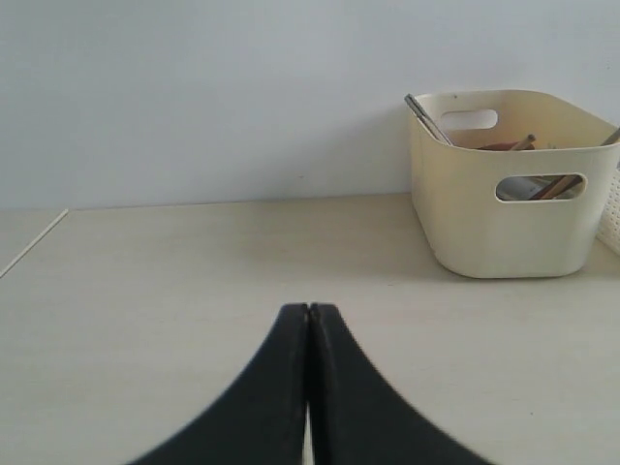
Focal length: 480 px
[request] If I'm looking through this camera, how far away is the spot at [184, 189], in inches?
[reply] around 26.3 in
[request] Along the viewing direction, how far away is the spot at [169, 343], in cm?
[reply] around 41.6 cm
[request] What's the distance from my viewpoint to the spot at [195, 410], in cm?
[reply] around 35.0 cm
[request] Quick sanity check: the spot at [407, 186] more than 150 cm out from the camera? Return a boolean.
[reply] false
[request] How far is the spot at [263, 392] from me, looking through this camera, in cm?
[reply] around 7.6 cm
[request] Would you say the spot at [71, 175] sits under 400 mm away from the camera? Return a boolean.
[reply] false
